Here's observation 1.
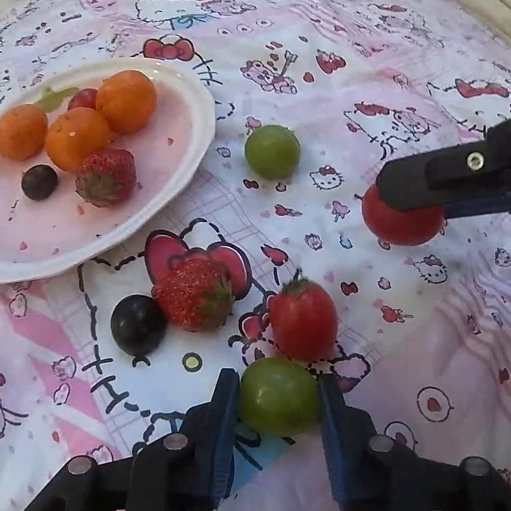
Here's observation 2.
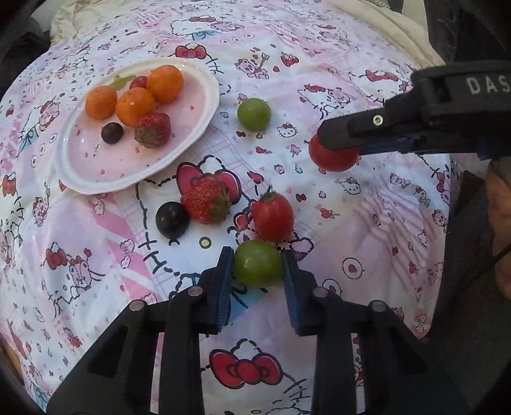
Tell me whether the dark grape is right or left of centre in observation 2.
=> Left
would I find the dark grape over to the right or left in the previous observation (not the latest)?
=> Left
